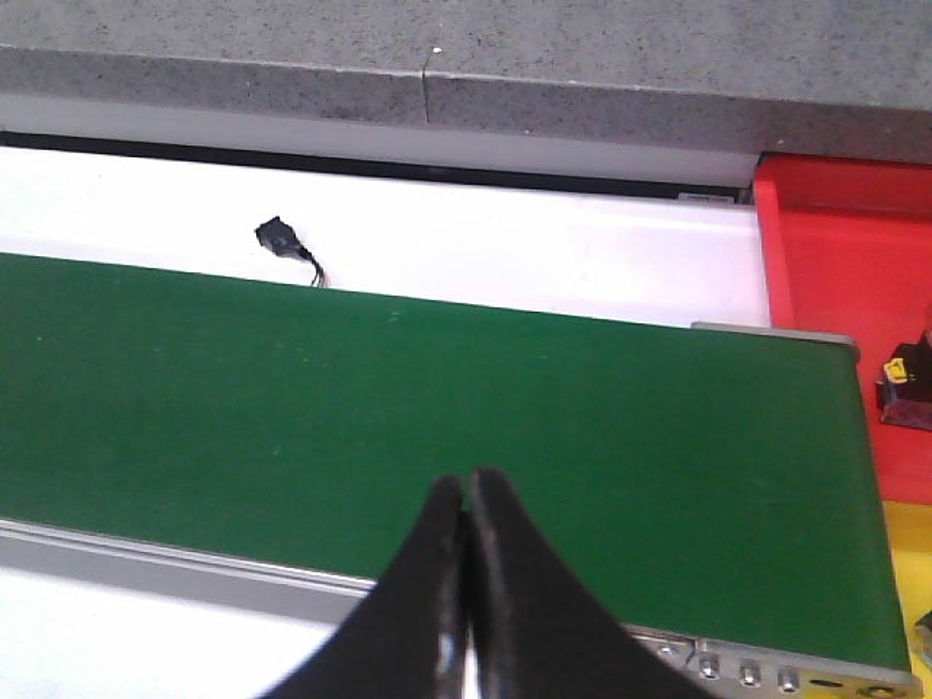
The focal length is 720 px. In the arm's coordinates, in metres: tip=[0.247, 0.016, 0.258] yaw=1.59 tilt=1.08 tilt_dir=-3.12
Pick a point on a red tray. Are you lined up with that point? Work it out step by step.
Red tray: at (845, 248)
Where the gripper would land, going straight down: below the picture
Gap right in the picture ≈ 0.246 m
Gap up in the picture ≈ 0.301 m
Picture right, in the arm's axes = (cos(yaw), sin(yaw)) = (cos(1.59), sin(1.59)) = (-0.019, 1.000)
Picture up, in the arm's axes = (-sin(yaw), cos(yaw)) = (-1.000, -0.019)
Move = gap right × picture right + gap up × picture up = 0.246 × (-0.019, 1.000) + 0.301 × (-1.000, -0.019) = (-0.306, 0.240) m
New position = tip + move = (0.247, 0.016) + (-0.306, 0.240) = (-0.059, 0.256) m
Distance to move = √((-0.306)² + 0.240²) = 0.389 m
Lined up (within 0.02 m)? 0.389 ≥ 0.02, so no
